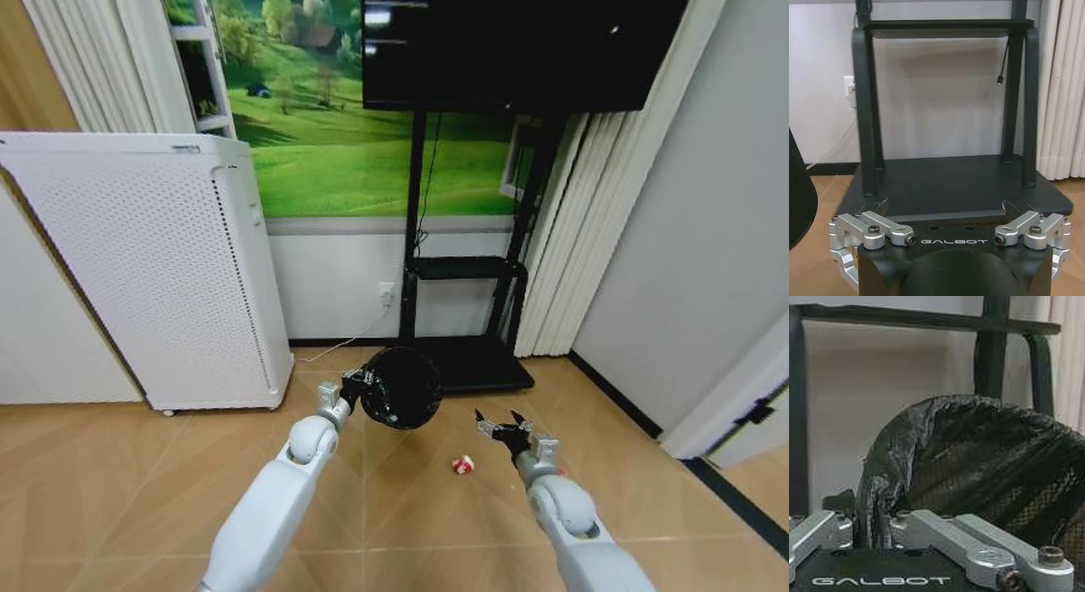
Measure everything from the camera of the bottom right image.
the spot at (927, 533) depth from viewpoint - 17 centimetres
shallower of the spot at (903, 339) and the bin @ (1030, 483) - the bin @ (1030, 483)
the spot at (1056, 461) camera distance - 30 centimetres
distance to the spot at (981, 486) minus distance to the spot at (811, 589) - 15 centimetres
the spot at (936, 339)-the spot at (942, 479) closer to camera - the spot at (942, 479)
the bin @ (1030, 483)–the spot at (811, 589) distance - 19 centimetres
